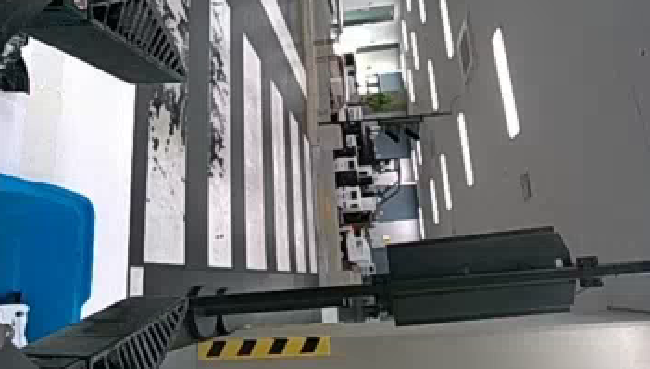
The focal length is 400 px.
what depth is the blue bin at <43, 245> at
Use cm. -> 45.6 centimetres.
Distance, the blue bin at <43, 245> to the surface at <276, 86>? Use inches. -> 189.1 inches.
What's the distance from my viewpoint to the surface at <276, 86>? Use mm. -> 5072 millimetres.
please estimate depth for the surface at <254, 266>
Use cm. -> 360.9 centimetres.
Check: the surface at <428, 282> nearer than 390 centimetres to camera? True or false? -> True.
